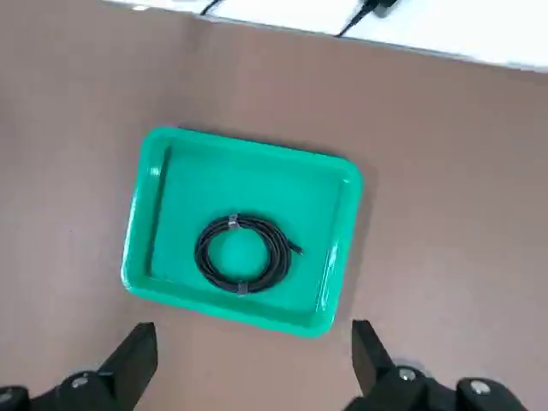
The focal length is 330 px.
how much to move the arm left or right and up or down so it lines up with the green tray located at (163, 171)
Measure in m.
left by 0.170 metres, up by 0.067 metres
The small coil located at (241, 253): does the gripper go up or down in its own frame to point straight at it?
down
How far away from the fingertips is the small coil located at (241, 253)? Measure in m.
0.368 metres
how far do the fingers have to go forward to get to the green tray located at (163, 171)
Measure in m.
0.382 metres
